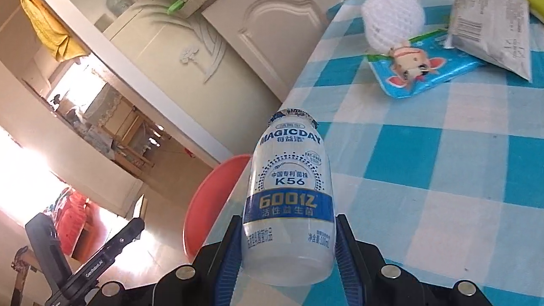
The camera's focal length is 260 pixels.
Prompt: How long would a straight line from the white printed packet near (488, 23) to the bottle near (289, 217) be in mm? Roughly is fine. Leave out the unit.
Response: 259

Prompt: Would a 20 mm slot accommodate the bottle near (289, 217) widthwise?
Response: no

